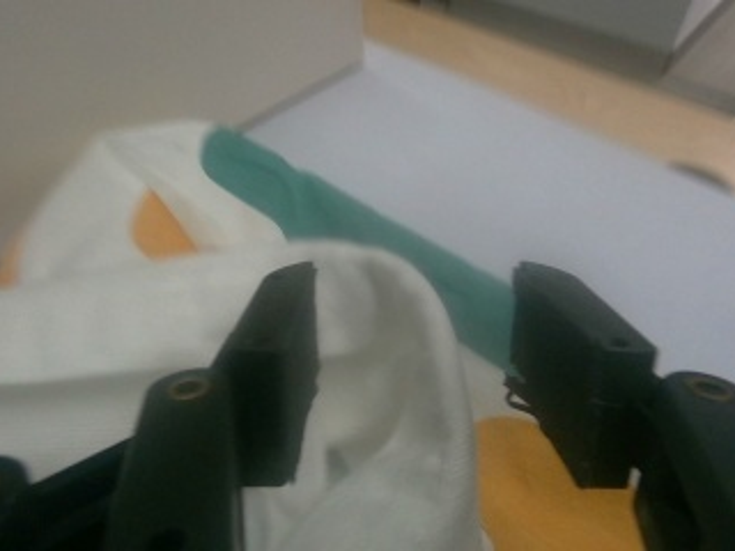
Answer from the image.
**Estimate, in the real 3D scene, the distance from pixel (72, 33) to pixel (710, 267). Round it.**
About 31 cm apart.

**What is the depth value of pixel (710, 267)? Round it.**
Its depth is about 23 cm.

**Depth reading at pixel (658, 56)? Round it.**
Depth: 142 cm.

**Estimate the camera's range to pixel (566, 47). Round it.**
That's 153 cm.

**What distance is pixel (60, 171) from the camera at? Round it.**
The depth is 25 cm.

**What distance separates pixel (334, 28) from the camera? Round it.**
32 cm, roughly.

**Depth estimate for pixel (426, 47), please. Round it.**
The depth is 41 cm.

